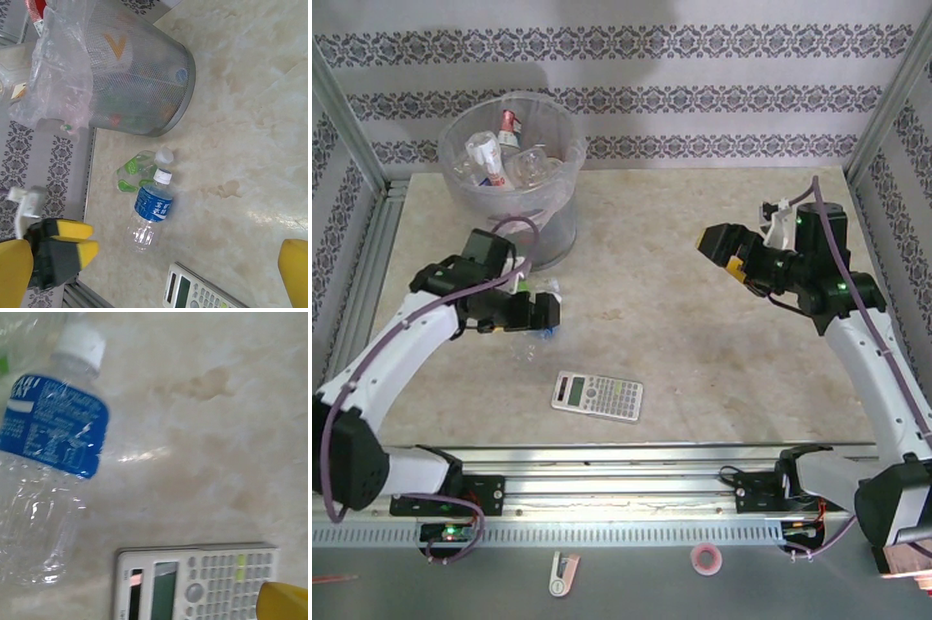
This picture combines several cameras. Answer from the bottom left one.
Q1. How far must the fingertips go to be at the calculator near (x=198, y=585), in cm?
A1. 18.8 cm

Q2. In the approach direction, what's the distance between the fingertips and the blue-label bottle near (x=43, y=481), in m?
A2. 0.090 m

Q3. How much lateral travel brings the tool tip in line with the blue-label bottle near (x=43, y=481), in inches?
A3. left by 1.9 in

